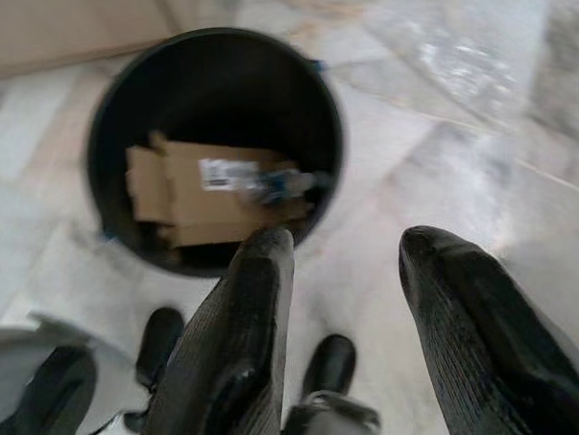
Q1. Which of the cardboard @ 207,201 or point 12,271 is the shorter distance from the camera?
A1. The cardboard @ 207,201

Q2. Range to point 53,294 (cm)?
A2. 70.3 cm

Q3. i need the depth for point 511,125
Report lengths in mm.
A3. 652 mm

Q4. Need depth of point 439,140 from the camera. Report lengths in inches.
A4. 26.0 in

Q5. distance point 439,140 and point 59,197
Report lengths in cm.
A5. 69.0 cm

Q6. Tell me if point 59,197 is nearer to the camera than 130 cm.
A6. Yes

